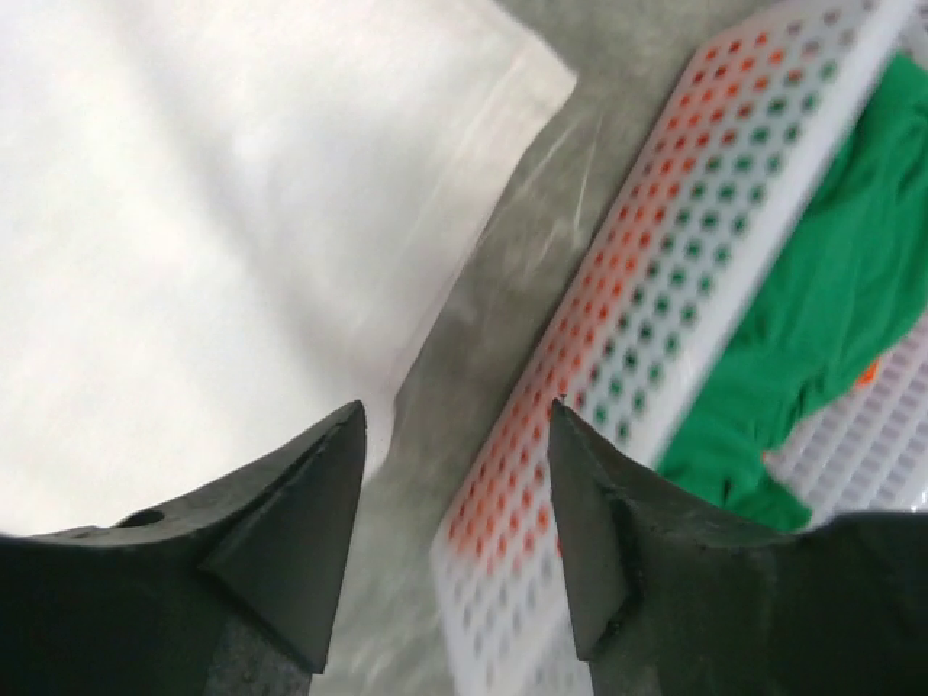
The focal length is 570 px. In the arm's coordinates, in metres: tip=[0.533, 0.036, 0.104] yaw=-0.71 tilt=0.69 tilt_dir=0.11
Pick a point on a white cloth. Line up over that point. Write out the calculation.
White cloth: pixel (250, 189)
Spot straight below the gripper: (354, 320)
Gap right in the image: about -0.032 m
Gap up in the image: about 0.051 m
Image right, in the arm's axes = (cos(yaw), sin(yaw)) = (cos(-0.71), sin(-0.71)) = (0.758, -0.652)
Image up, in the arm's axes = (-sin(yaw), cos(yaw)) = (0.652, 0.758)
Move = gap right * image right + gap up * image up = -0.032 * (0.758, -0.652) + 0.051 * (0.652, 0.758) = (0.009, 0.060) m
Target = tip + move = (0.533, 0.036) + (0.009, 0.060) = (0.542, 0.096) m
Length of the move = sqrt(0.009^2 + 0.060^2) = 0.061 m
Already lined up (within 0.02 m)? 0.061 >= 0.02, so no
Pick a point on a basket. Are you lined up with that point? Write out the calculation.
Basket: pixel (761, 109)
Spot straight below the gripper: (354, 320)
Gap right in the image: about 0.118 m
Gap up in the image: about 0.075 m
Image right, in the arm's axes = (cos(yaw), sin(yaw)) = (cos(-0.71), sin(-0.71)) = (0.758, -0.652)
Image up, in the arm's axes = (-sin(yaw), cos(yaw)) = (0.652, 0.758)
Move = gap right * image right + gap up * image up = 0.118 * (0.758, -0.652) + 0.075 * (0.652, 0.758) = (0.138, -0.020) m
Target = tip + move = (0.533, 0.036) + (0.138, -0.020) = (0.671, 0.016) m
Length of the move = sqrt(0.138^2 + (-0.020)^2) = 0.139 m
Lined up (within 0.02 m)? 0.139 >= 0.02, so no
